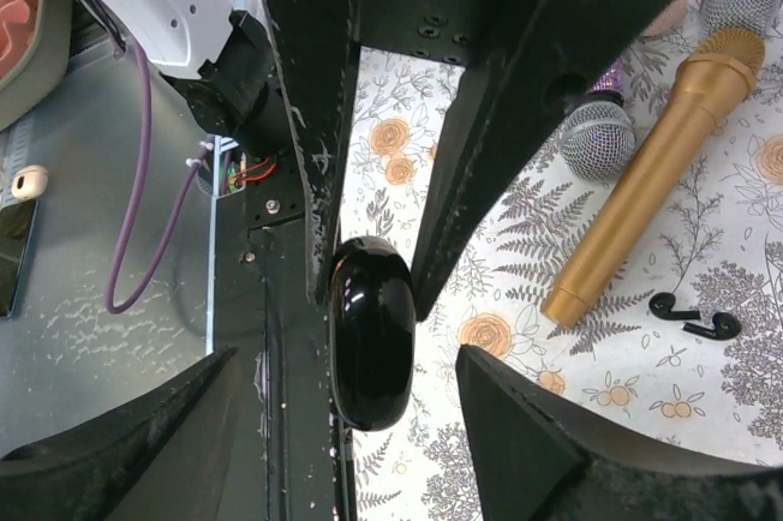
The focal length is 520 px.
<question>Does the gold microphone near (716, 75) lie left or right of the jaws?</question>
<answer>Right.</answer>
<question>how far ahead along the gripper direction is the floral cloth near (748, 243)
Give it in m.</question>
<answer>0.165 metres.</answer>
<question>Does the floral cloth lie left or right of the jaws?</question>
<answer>Right.</answer>
